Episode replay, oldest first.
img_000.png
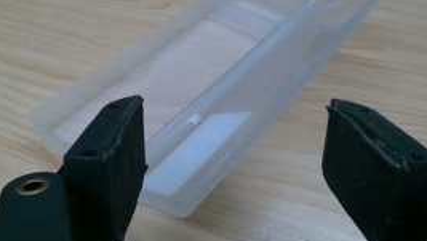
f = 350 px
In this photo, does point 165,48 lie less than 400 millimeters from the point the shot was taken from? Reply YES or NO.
YES

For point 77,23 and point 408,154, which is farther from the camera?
point 77,23

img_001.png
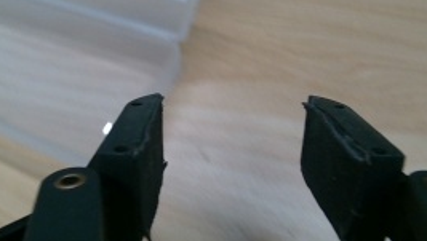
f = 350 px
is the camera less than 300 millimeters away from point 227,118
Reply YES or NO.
YES

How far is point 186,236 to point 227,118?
57 millimeters

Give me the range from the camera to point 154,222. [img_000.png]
179 millimeters

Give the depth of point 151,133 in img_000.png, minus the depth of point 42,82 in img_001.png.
37 millimeters

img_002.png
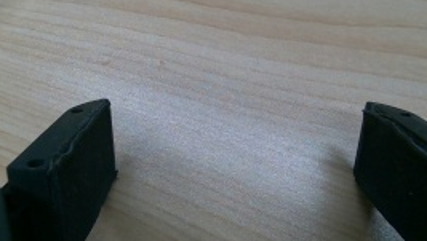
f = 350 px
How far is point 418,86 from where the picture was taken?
118 millimeters

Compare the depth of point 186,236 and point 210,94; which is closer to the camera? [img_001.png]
point 186,236

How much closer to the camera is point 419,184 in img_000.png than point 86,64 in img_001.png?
112 millimeters

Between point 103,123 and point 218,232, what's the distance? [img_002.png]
43 millimeters

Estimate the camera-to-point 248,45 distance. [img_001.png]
190 millimeters

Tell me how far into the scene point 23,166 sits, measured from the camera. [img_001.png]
152 millimeters

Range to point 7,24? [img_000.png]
292 millimeters

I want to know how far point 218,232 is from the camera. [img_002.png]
96 millimeters

